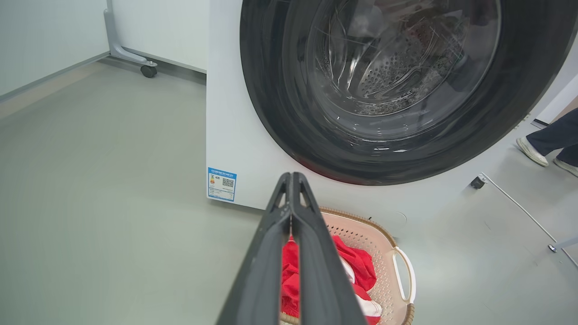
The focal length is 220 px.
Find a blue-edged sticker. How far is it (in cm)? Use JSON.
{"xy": [221, 178], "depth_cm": 56.5}
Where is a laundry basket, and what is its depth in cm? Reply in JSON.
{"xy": [362, 234], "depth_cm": 52.6}
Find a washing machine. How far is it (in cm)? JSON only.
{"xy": [374, 94], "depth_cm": 41.8}
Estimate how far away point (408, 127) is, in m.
0.44
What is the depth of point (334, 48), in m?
0.37
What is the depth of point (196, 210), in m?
0.62
